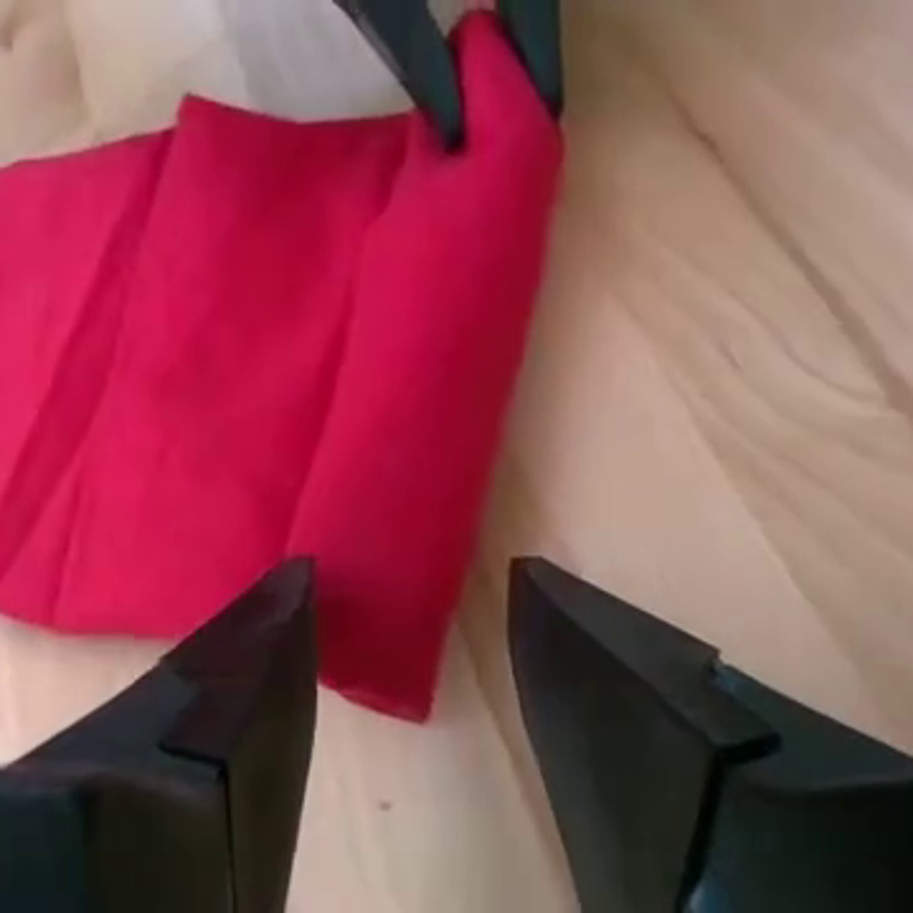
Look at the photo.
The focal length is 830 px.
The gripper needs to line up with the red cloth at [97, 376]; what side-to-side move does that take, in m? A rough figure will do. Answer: Approximately 0.07 meters to the left.
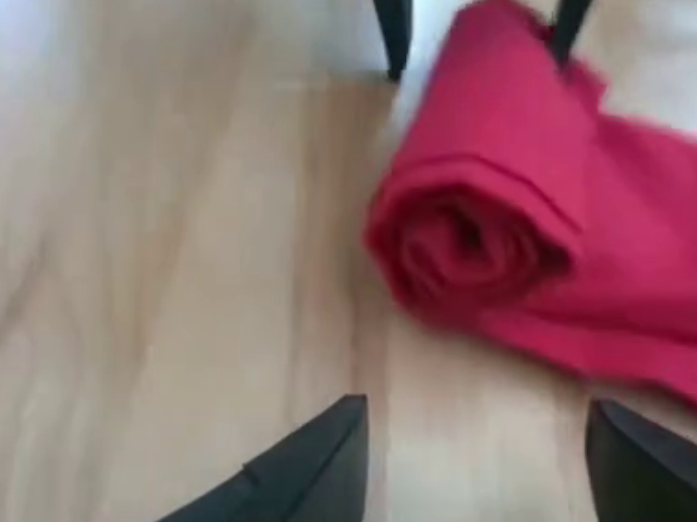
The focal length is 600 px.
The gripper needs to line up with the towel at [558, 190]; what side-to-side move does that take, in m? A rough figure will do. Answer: Approximately 0.02 meters to the right.
